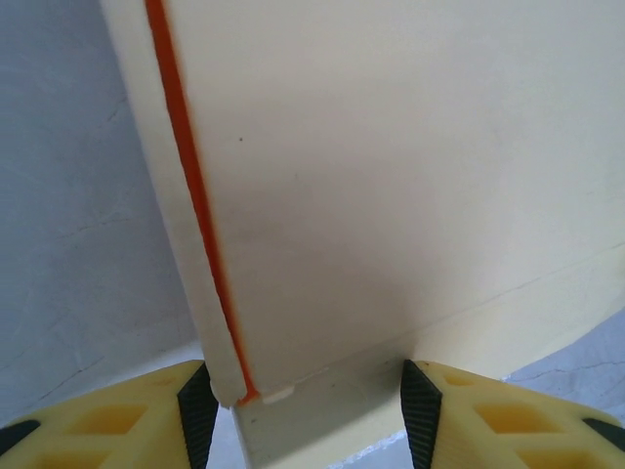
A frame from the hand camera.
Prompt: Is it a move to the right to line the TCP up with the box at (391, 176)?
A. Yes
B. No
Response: A

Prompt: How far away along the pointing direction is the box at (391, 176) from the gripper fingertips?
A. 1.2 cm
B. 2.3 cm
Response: B

